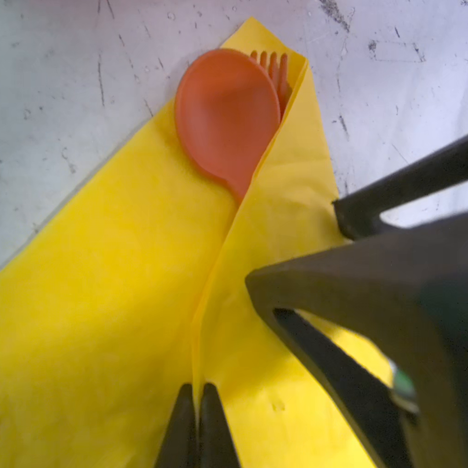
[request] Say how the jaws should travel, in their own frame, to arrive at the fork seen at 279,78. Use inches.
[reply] The hand-frame displacement from the fingertips to the fork seen at 279,78 is 1.3in to the right, 3.2in up and 2.9in forward.
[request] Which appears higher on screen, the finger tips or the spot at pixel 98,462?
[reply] The finger tips are higher in the photo.
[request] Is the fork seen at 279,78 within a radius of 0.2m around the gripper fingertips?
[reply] Yes
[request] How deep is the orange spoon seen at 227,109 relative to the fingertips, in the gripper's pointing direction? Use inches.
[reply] Around 2.3in to go.
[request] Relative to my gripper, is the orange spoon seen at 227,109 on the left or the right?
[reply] Right, as far as I can tell.
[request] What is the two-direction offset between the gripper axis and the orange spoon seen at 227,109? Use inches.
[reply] The gripper should go 0.5in to the right and 2.9in up.
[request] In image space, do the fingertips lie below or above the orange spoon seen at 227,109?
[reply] The fingertips appear below the orange spoon seen at 227,109 in the 2D image.
